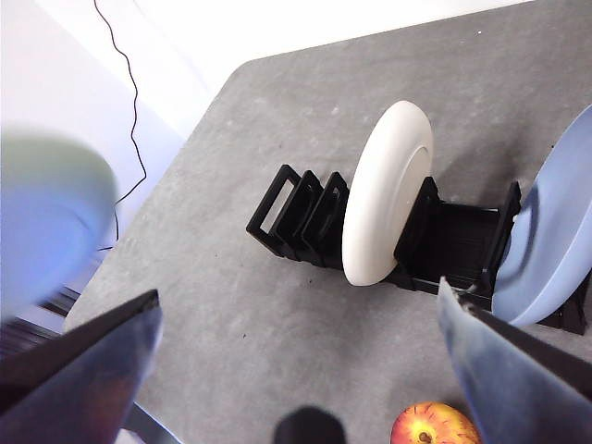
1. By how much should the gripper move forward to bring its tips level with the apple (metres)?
0.155 m.
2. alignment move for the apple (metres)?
Right: 0.106 m; down: 0.218 m.
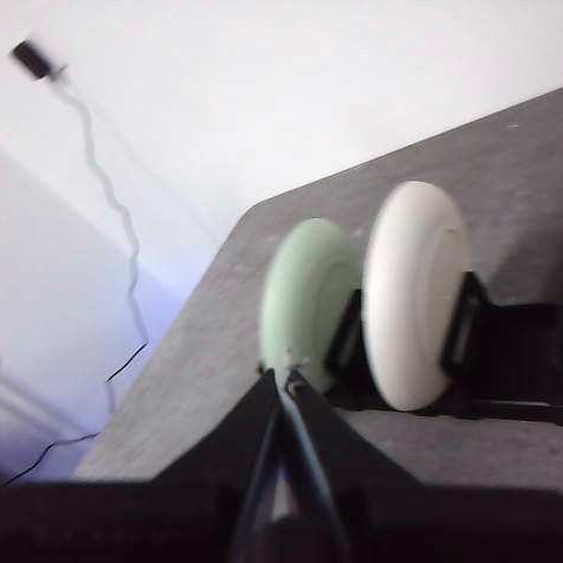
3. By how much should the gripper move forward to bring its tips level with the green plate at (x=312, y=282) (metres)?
0.359 m.
